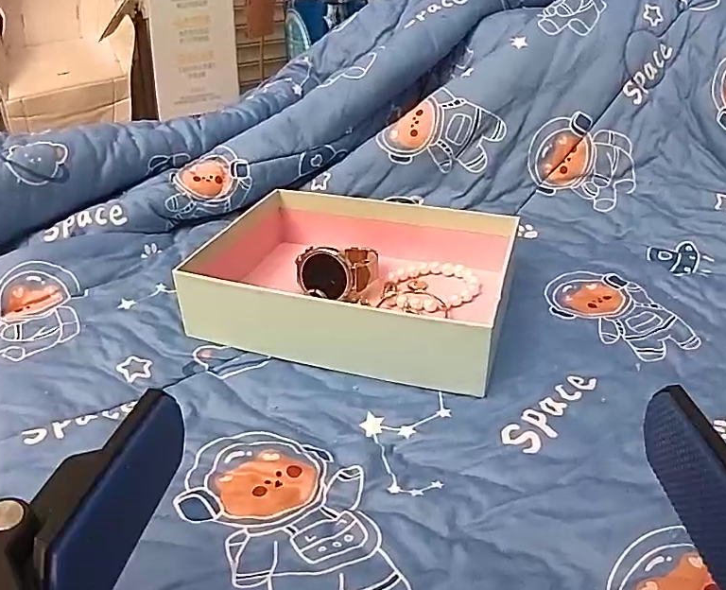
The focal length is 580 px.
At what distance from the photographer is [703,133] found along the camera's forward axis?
0.473 meters

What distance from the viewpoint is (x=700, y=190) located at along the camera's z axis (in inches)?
18.62

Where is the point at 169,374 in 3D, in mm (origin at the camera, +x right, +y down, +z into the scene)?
(-117, 50, 339)

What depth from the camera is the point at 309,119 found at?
52.2cm

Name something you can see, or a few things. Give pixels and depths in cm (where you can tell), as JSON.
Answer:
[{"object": "mint-green box", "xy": [337, 343], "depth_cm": 33.6}, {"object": "blue space-bear quilt", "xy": [697, 201], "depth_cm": 47.0}, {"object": "tall white carton", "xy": [196, 31], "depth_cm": 69.0}, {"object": "dark-faced wristwatch", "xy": [325, 272], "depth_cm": 40.1}, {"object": "pearl bracelet", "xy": [451, 282]}]

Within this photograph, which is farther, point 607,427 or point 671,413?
point 607,427

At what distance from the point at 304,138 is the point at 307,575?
402mm

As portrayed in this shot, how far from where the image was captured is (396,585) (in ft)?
0.701

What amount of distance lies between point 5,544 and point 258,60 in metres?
1.464

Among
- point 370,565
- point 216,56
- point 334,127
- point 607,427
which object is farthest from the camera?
point 216,56

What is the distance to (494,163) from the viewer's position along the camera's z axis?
507 mm

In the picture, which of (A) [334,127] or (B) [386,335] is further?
(A) [334,127]

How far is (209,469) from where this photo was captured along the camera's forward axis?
0.893 ft

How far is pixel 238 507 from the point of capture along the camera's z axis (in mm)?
251

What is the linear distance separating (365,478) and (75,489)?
0.204m

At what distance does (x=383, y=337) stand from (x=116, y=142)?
315 mm

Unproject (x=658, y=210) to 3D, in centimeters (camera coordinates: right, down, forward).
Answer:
(26.9, -7.3, 47.9)

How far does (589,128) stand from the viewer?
1.609 ft
